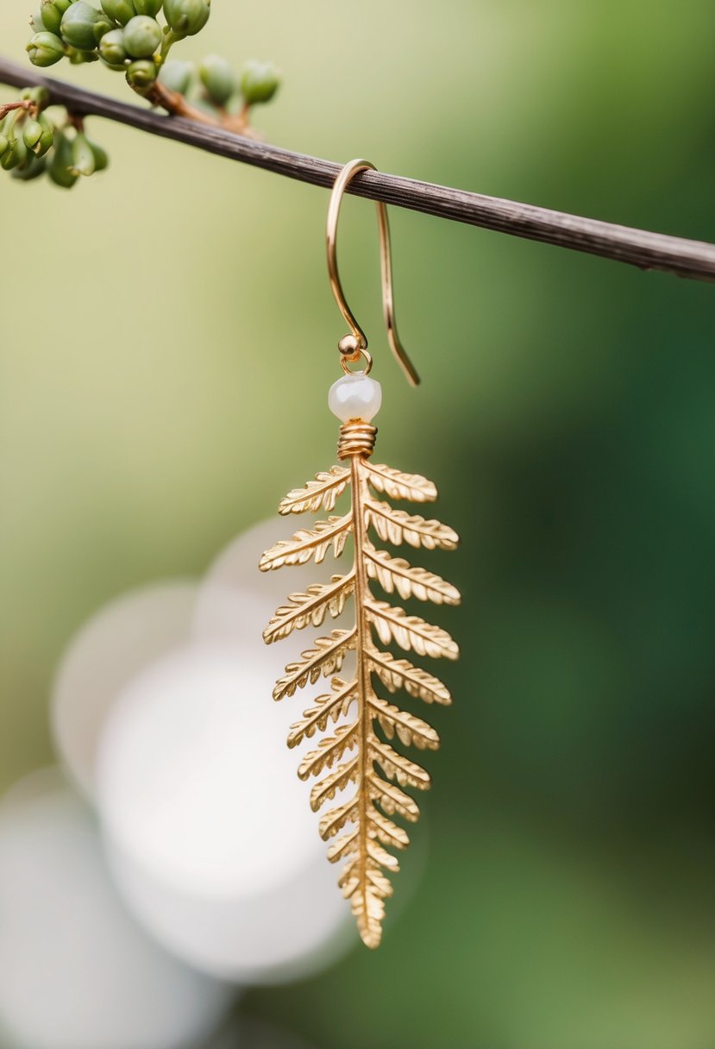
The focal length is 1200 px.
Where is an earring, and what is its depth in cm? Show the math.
Location: (373, 620)
Edges: (360, 160), (366, 941)
Span in pixels = sqrt((366 - 360)**2 + (941 - 160)**2) = 781 px
Physical span ~ 5.9 cm
Depth = focal length * physical span / span in pixels = 1200 * 5.9 / 781 = 9.1 cm
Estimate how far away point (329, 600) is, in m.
0.092
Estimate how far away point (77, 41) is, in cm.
9.7
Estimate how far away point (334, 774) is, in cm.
9.0
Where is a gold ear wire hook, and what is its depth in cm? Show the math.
Location: (384, 268)
Edges: (346, 164), (411, 384)
Span in pixels = sqrt((411 - 346)**2 + (384 - 164)**2) = 229 px
Physical span ~ 1.9 cm
Depth = focal length * physical span / span in pixels = 1200 * 1.9 / 229 = 10.0 cm
